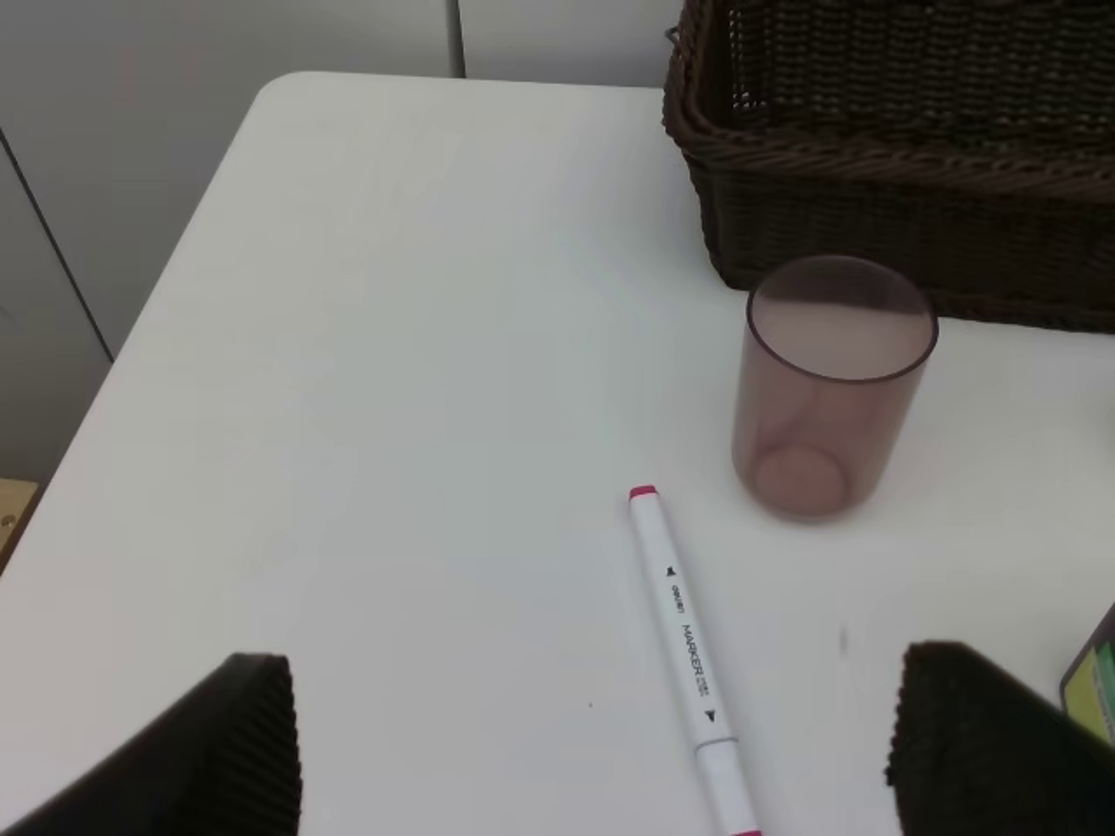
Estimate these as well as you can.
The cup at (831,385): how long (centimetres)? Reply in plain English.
The real-world length of the cup at (831,385) comes to approximately 10.0 cm.

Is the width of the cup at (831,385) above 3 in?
no

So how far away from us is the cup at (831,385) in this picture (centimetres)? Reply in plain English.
Looking through the camera, the cup at (831,385) is about 34.2 cm away.

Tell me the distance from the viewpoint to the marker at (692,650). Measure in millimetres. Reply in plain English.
From the viewpoint of this photo, the marker at (692,650) is 360 mm away.

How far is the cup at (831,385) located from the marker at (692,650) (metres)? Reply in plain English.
In the real scene, the cup at (831,385) and the marker at (692,650) are separated by 0.101 m, point to point.

